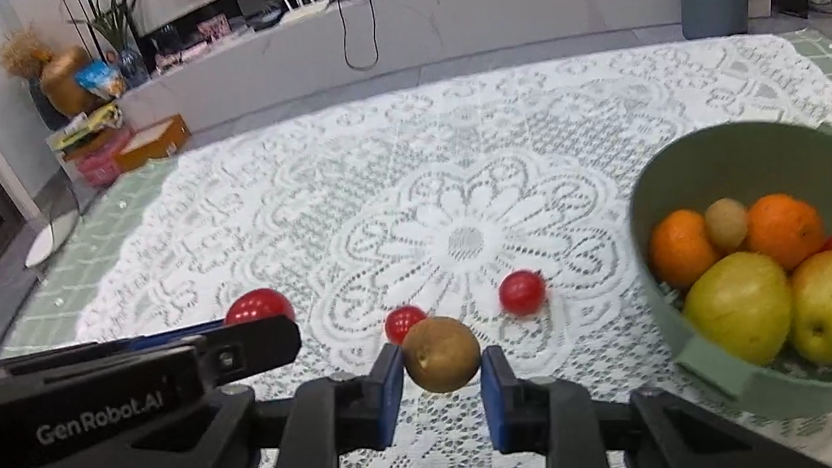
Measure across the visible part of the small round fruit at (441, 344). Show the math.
Real span ≈ 2.3 cm
Endpoints: (441, 317), (441, 392)
Apparent span = 392 − 317 = 75 px
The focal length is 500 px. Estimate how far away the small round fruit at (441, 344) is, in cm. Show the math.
Depth = focal length × real span / apparent span = 500 × 2.3 / 75 = 15.3 cm
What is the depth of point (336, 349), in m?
0.339
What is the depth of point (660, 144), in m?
0.410
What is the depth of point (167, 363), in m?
0.098
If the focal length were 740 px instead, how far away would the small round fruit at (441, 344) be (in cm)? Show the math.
Depth = focal length × real span / apparent span = 740 × 2.3 / 75 = 22.7 cm
